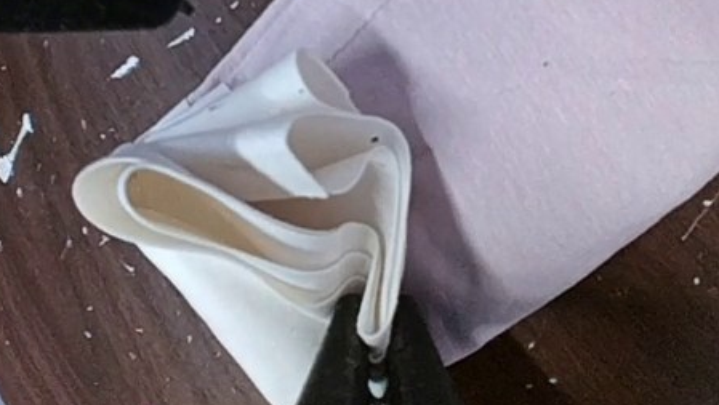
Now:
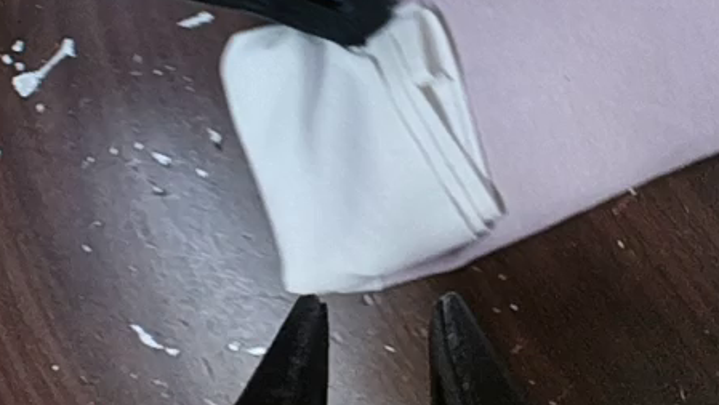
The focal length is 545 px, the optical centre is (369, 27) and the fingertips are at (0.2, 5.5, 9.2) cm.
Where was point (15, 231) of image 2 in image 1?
[29, 320]
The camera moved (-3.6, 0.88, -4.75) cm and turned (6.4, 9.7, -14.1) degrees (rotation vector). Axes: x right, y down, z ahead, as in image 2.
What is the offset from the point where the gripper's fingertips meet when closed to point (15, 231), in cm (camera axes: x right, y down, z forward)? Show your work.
Same point in image 1: (29, 320)
Lens distortion: too large to triangulate
Estimated depth ≈ 15.9 cm
Right of the camera ≈ -12.8 cm
Down from the camera ≈ 7.4 cm
Offset = (right, down, depth) - fingertips = (-12.8, 7.4, 15.9) - (0.2, 5.5, 9.2) = (-13.0, 1.9, 6.7) cm
Is that point where the fingertips would close? no
